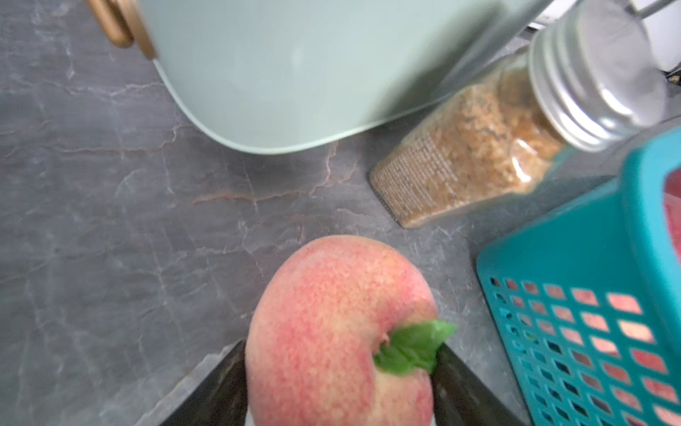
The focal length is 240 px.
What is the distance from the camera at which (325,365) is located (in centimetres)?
6.6

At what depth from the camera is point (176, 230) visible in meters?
0.126

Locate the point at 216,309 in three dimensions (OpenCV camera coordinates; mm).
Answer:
(-64, 46, 125)

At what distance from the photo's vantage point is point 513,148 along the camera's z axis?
8.7 centimetres

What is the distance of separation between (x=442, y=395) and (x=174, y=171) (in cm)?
15.7

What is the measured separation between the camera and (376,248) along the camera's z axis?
0.087 metres

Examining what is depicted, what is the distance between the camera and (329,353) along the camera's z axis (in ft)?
0.219

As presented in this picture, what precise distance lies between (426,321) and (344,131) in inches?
4.11

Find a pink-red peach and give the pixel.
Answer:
(331, 295)

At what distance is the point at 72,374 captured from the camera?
10.3 centimetres

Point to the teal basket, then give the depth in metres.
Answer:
(590, 258), 0.102 metres

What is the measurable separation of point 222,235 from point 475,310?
179 millimetres

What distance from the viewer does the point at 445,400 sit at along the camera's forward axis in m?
0.079

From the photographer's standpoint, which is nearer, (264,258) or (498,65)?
(498,65)

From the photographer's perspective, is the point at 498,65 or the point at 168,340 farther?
the point at 168,340

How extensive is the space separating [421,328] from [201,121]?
0.421ft

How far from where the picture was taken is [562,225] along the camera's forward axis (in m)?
0.121

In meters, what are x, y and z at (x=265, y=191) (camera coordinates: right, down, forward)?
(-0.044, -0.013, 0.144)

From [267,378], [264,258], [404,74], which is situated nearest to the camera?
[267,378]
